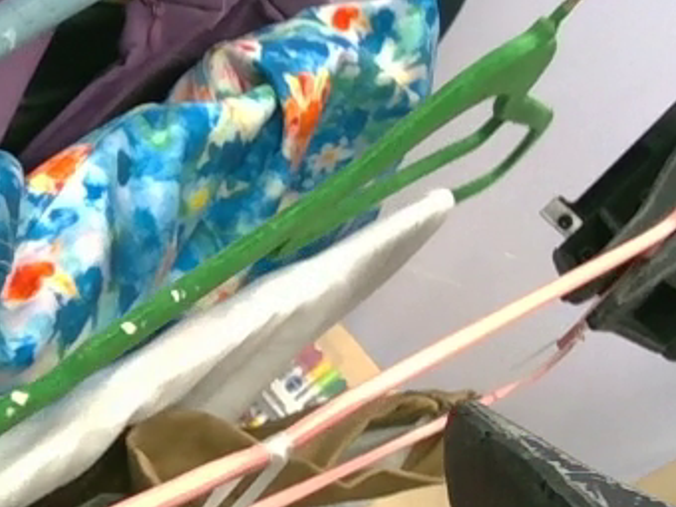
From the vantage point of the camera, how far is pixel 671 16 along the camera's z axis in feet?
2.52

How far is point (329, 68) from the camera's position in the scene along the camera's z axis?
342 millimetres

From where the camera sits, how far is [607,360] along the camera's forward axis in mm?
877

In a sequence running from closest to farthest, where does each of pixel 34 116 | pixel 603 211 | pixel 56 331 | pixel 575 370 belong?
pixel 56 331 → pixel 34 116 → pixel 603 211 → pixel 575 370

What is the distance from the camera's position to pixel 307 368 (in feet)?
2.75

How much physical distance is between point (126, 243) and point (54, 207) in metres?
0.03

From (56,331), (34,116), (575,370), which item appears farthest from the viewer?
(575,370)

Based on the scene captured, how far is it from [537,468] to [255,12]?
0.31 m

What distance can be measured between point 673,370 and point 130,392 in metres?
0.72

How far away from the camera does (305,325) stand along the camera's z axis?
1.105ft

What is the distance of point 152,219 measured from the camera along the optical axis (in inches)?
9.84

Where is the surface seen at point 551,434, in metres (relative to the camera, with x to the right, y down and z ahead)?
(0.222, 0.192, 0.932)

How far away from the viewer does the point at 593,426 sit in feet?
2.98

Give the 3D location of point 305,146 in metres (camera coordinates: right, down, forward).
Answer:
(-0.014, -0.043, 0.343)

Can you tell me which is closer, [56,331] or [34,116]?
[56,331]

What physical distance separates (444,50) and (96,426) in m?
0.70

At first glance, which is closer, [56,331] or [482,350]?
[56,331]

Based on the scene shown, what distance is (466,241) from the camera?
2.979ft

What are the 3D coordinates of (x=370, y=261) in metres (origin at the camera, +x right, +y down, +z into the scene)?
(0.012, 0.003, 0.355)

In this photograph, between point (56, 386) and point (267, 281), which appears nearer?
point (56, 386)

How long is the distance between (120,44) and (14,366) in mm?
149

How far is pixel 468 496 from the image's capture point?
135 mm

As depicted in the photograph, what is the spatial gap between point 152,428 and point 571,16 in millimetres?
660
